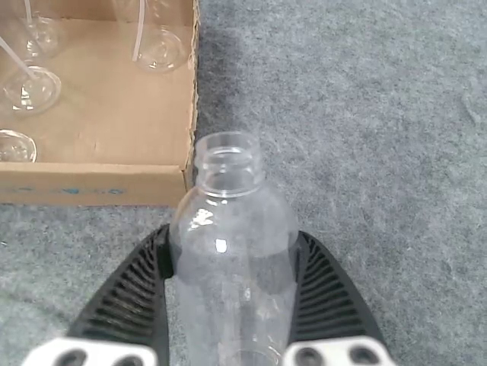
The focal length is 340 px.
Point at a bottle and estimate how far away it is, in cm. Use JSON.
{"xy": [233, 230], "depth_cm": 11.9}
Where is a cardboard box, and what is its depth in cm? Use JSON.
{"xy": [114, 141], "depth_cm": 23.5}
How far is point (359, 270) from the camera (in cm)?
21.3
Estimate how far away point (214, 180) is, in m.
0.12
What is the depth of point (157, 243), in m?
0.12
